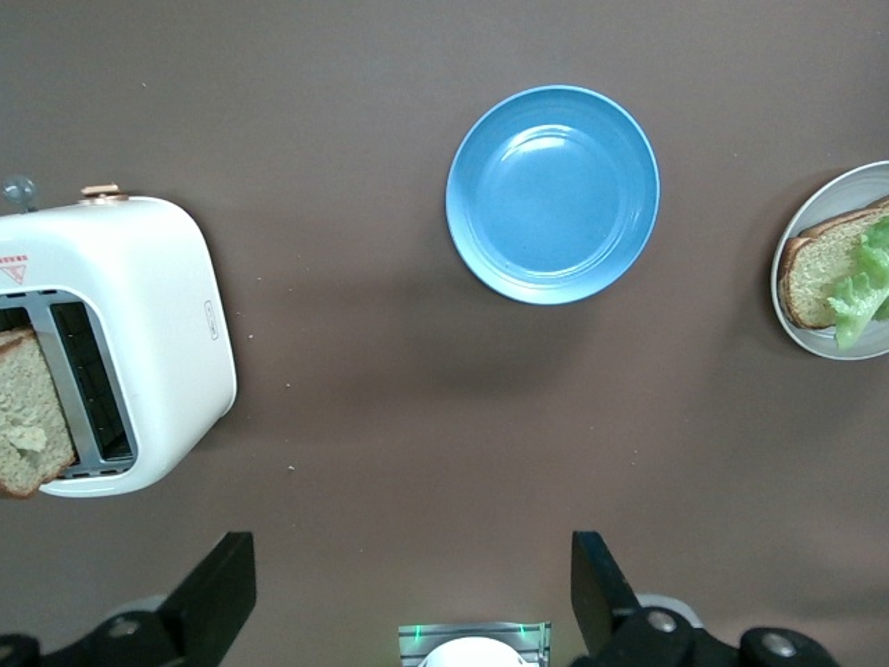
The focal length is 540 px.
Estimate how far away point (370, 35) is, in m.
0.474
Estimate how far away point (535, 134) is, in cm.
49.7
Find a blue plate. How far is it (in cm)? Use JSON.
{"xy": [553, 184], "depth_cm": 51.3}
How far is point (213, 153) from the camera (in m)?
0.501
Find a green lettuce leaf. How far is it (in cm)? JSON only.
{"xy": [859, 298], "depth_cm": 52.1}
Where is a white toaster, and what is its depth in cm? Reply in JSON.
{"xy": [109, 277], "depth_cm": 37.7}
